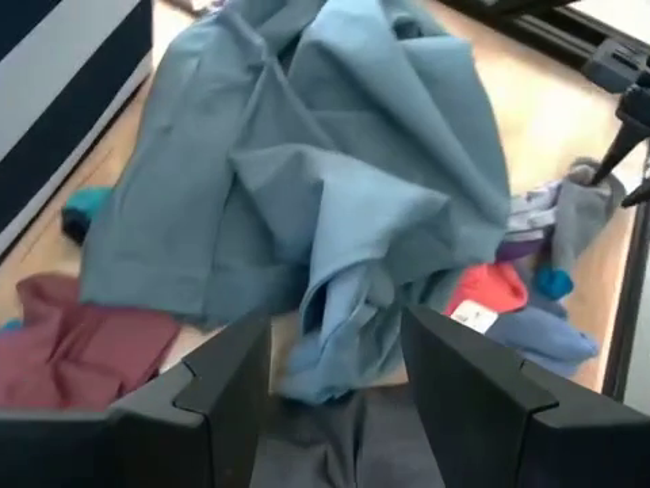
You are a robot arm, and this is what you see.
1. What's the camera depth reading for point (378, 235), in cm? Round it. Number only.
23
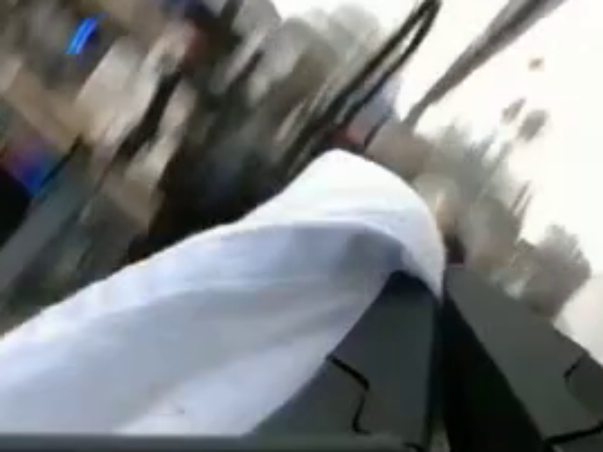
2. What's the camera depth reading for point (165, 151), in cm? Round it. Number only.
229
